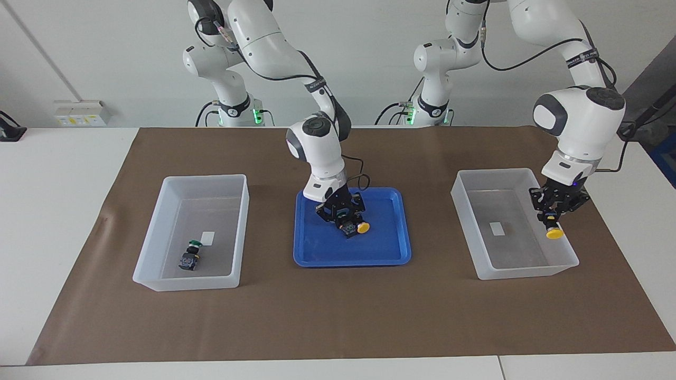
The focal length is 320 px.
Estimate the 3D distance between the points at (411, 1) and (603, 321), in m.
1.414
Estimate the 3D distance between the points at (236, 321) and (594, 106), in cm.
93.1
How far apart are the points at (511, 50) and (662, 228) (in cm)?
110.1
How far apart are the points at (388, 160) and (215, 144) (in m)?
0.632
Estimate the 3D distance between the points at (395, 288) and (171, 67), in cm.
158.9
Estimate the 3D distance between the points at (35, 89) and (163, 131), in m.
1.179
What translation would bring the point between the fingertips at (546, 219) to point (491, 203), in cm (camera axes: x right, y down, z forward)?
-6.6, -3.5, 17.1
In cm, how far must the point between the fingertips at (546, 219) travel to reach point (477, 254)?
20.2
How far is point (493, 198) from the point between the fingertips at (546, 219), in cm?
20.2
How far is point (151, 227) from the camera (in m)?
0.872
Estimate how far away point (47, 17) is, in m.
1.467
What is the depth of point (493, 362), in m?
0.781
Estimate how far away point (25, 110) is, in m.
1.880
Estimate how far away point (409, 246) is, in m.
0.942
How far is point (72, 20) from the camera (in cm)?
147.8
